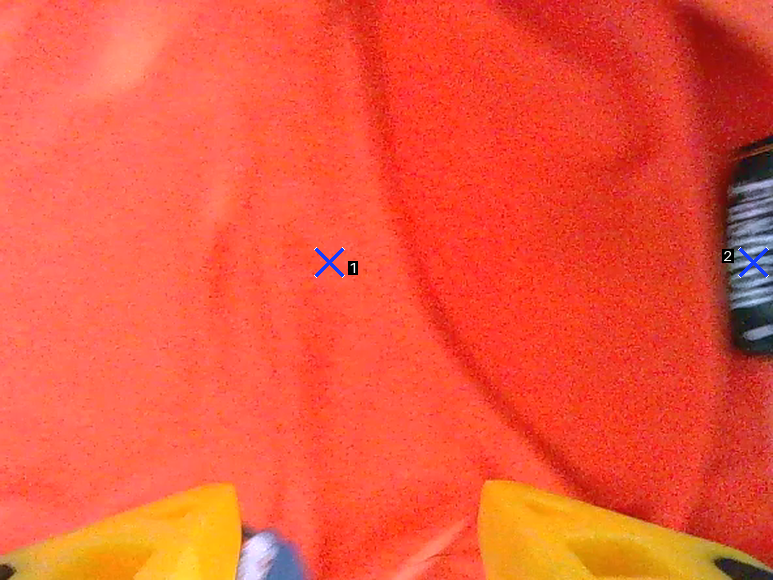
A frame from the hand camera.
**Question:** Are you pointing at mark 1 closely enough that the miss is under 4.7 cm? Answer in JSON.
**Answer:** {"estimate": true}

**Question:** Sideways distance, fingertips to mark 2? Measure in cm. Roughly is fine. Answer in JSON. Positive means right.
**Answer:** {"right_cm": 9}

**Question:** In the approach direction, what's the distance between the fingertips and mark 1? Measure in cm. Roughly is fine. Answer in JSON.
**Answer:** {"estimate_cm": 7}

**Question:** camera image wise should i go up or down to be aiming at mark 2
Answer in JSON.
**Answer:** {"estimate": "up"}

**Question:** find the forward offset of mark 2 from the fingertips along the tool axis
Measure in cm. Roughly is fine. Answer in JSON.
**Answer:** {"estimate_cm": 4}

